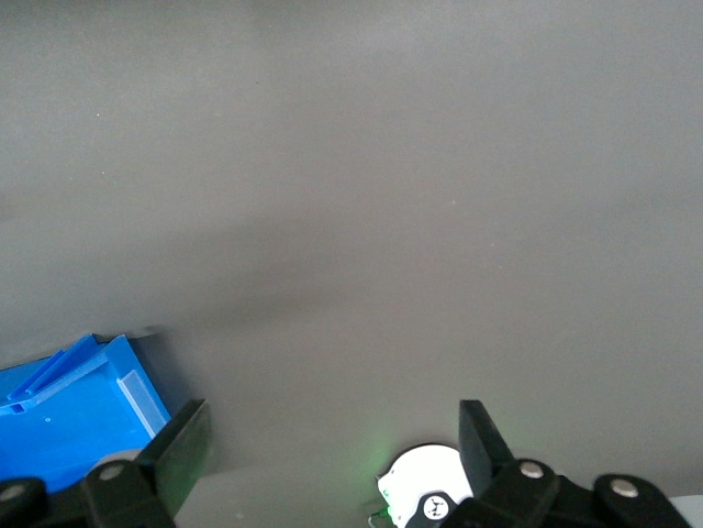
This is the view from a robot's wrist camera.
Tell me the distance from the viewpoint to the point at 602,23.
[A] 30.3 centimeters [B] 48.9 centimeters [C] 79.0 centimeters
[B]
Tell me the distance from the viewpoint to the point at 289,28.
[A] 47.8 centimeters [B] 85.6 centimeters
[A]
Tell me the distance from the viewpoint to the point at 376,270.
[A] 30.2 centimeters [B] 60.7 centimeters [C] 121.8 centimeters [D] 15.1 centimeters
[B]
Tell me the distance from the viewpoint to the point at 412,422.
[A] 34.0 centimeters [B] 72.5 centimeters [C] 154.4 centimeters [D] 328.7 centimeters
[B]
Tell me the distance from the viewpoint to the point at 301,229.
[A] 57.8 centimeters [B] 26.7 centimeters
[A]
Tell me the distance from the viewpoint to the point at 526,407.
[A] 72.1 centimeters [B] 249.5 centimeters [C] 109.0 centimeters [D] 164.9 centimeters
[A]
